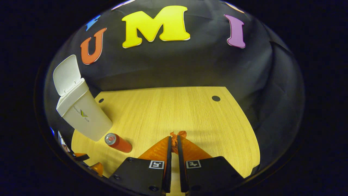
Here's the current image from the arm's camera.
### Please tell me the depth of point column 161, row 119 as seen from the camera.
0.404 meters

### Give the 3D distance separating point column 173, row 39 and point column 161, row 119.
0.456 meters

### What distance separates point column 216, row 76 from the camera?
0.508 meters

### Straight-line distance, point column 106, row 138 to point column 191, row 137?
0.326 meters

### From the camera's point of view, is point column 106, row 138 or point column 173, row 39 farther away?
Point column 173, row 39

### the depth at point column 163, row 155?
0.078 meters

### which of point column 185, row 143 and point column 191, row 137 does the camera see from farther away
Point column 191, row 137

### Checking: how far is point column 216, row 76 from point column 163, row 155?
0.574 meters

